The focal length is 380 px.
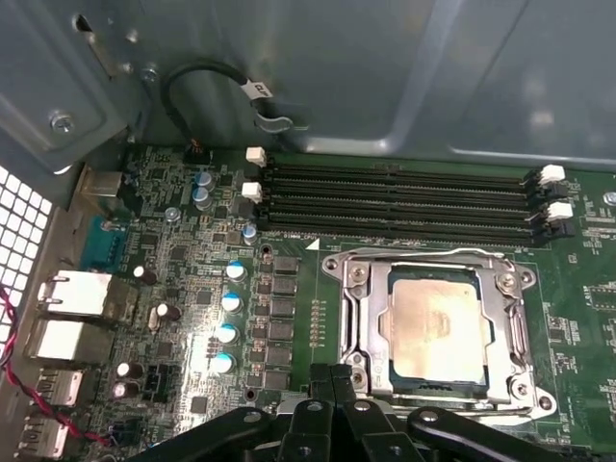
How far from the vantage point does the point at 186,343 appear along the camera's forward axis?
0.562 feet

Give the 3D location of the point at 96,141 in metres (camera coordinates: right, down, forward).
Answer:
(-0.083, -0.037, 0.151)

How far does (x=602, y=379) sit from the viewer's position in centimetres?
16.7

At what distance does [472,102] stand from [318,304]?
0.114 metres

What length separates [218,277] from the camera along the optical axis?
0.182 meters

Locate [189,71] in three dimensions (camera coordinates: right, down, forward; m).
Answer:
(-0.047, -0.067, 0.155)

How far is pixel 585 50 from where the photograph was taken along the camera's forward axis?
0.457ft

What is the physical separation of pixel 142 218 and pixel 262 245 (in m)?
0.063

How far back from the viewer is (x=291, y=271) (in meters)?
0.179

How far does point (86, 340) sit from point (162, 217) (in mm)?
69

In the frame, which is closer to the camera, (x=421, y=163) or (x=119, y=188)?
(x=119, y=188)

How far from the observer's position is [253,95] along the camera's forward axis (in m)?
0.173

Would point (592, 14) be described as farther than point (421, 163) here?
No

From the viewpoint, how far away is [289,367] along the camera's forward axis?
16.7cm

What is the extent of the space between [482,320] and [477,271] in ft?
0.075

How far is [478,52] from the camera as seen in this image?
143 mm

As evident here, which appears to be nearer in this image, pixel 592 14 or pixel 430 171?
pixel 592 14

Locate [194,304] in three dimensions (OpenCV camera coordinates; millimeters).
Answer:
(-52, 32, 178)

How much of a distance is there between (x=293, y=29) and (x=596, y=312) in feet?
0.605

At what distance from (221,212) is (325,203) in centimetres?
5.3

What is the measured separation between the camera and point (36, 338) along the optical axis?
144 mm
